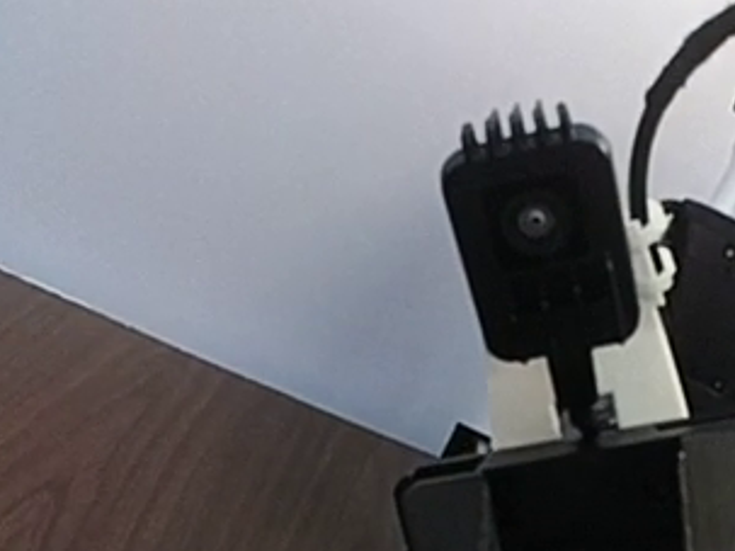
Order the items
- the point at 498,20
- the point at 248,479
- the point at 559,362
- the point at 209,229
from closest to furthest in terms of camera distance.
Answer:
the point at 559,362, the point at 248,479, the point at 498,20, the point at 209,229

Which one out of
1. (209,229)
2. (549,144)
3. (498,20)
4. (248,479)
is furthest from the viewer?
(209,229)

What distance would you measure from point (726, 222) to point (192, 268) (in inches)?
21.88

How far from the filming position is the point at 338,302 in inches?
28.40

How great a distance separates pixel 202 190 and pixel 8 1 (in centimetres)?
26.7

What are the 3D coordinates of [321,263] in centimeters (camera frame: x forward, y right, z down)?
(71.7, -4.0, -1.1)

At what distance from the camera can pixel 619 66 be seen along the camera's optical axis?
25.78 inches

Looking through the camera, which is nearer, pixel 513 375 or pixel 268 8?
pixel 513 375

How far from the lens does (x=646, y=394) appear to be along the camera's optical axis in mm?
193

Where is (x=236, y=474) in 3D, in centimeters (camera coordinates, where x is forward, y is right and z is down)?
(53.1, -9.0, 12.9)

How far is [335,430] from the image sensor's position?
65.7 cm

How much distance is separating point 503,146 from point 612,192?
24mm

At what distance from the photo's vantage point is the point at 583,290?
0.168 meters

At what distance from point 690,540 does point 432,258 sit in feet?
1.887

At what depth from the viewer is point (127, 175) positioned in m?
0.718

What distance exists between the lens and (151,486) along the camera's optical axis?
48.0 centimetres

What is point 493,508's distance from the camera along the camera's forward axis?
16.9 centimetres

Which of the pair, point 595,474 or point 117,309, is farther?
point 117,309

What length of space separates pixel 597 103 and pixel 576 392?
1.735 ft

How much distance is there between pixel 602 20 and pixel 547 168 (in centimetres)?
54.9

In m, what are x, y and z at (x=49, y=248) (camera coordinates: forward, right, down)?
(0.740, -0.300, -0.032)

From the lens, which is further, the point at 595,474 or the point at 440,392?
the point at 440,392

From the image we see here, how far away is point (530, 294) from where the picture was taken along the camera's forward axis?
0.171m
